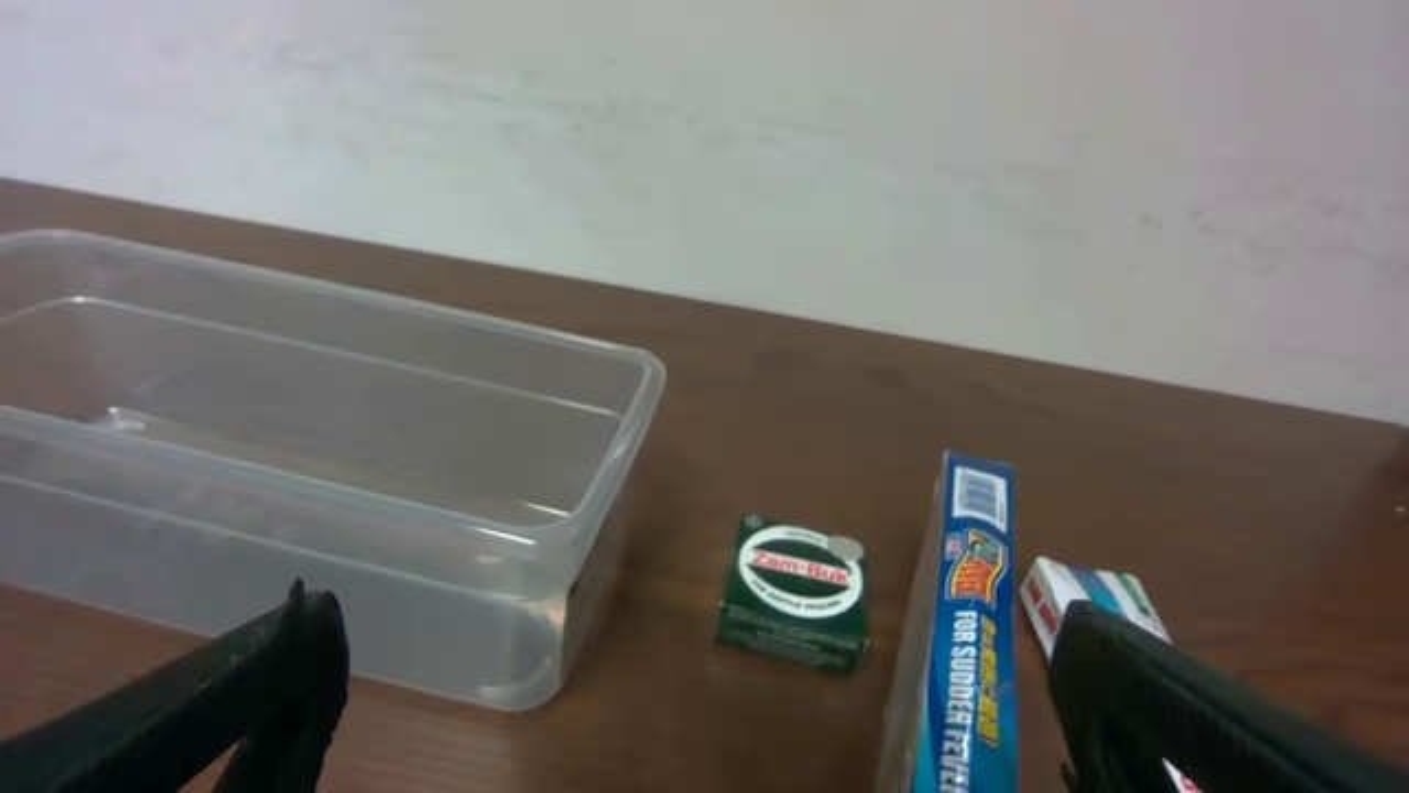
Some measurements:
Does the small green box have a width larger than 9.6 centimeters?
Answer:
No
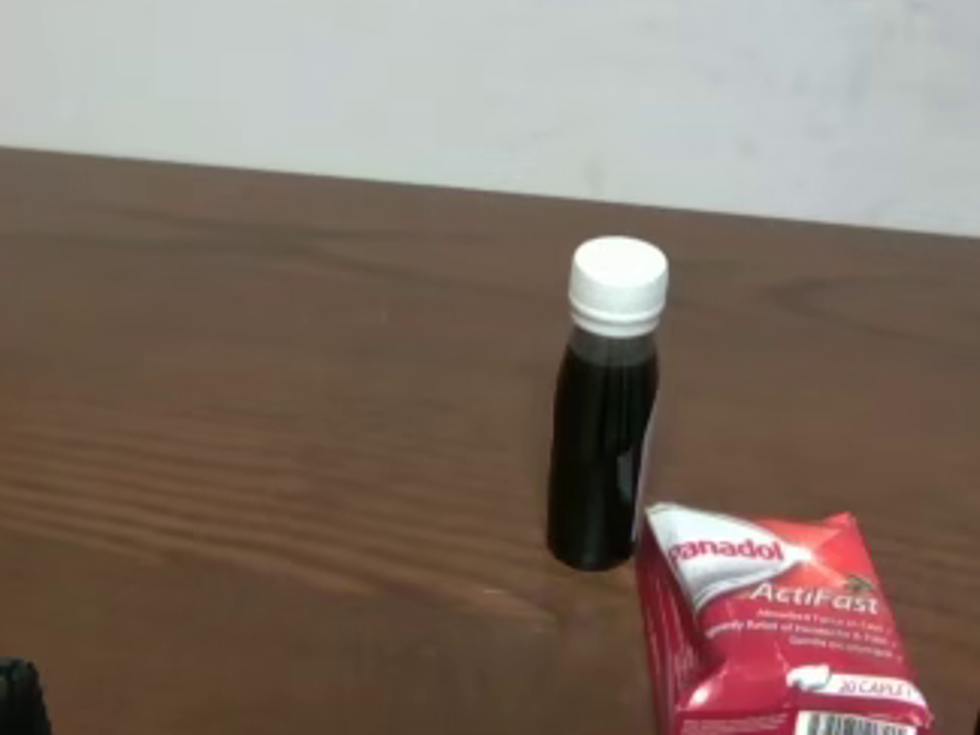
Does the white cap have a width larger than 4.9 centimeters?
Answer:
No
